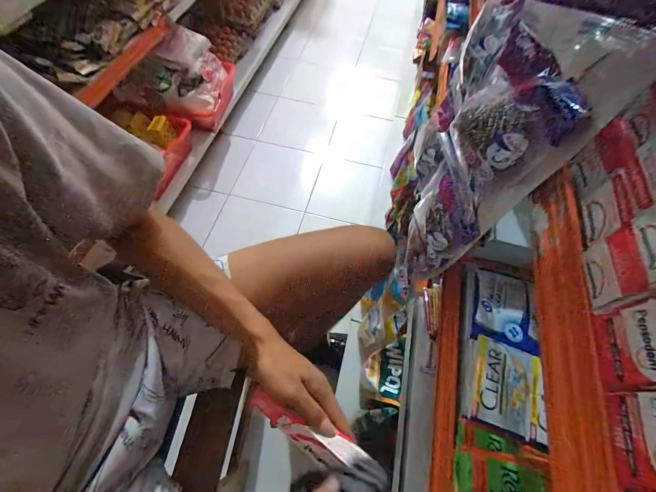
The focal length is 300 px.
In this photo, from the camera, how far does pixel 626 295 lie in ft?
0.53

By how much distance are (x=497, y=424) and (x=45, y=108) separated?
1.620 feet

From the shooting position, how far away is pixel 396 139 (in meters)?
1.39

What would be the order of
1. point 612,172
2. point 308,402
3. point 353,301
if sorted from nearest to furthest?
point 612,172
point 308,402
point 353,301

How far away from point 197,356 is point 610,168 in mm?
468

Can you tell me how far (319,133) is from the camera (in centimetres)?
174.5

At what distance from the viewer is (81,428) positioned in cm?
31.9

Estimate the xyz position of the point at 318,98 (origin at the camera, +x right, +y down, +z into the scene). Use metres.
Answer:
(-0.051, -0.802, 1.641)

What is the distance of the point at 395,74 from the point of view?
168.7cm

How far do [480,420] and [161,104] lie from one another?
3.944 ft

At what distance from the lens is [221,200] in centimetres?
117.0

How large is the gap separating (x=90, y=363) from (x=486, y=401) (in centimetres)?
42.1

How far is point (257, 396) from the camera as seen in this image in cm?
35.1

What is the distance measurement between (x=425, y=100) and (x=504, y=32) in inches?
34.59

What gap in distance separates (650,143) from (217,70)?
1.27 metres

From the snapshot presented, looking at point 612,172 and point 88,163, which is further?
point 88,163

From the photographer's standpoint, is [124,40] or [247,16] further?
[247,16]

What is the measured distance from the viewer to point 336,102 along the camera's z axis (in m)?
1.69

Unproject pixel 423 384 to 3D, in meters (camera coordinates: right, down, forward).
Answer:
(0.156, 0.224, 0.482)

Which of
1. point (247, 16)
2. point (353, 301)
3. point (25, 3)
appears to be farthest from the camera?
point (247, 16)

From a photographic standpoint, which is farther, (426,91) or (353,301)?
(426,91)

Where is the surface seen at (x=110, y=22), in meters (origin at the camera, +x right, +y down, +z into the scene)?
(-0.569, -0.586, 0.805)

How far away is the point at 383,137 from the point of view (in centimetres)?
145.6
